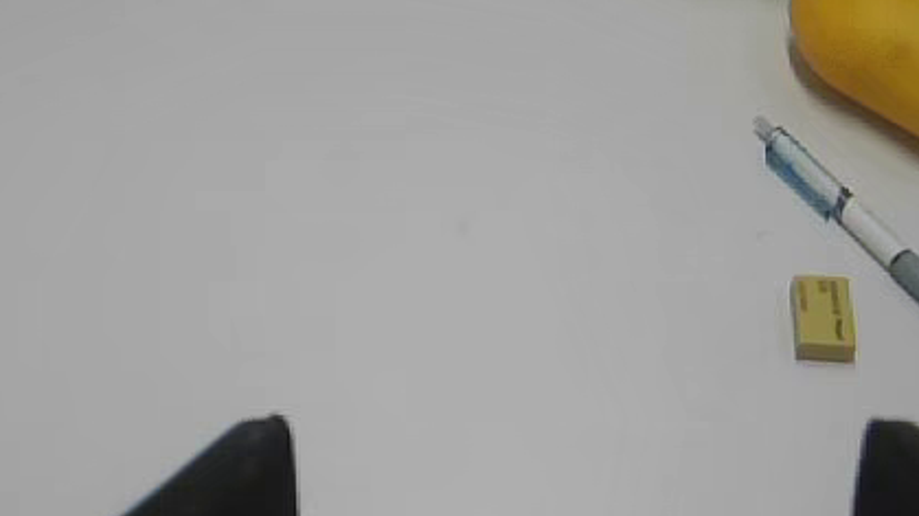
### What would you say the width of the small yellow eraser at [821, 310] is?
Somewhere near 2.1 cm.

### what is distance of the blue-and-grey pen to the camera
About 46.8 cm from the camera.

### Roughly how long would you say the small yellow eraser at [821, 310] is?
It comes to about 3.3 cm.

